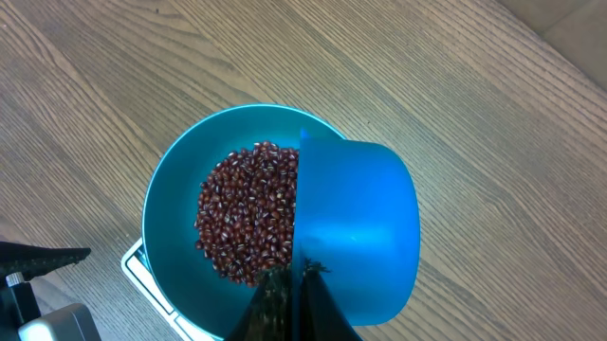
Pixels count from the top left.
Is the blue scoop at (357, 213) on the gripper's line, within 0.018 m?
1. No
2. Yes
1
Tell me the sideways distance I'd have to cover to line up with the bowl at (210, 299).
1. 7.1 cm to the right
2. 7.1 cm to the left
2
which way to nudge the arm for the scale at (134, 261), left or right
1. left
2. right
1
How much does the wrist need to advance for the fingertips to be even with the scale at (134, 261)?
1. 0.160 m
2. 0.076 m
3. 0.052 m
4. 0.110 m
1
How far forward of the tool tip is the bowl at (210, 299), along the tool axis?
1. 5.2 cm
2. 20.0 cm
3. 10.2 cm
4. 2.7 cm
3
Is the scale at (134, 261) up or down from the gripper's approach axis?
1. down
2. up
1
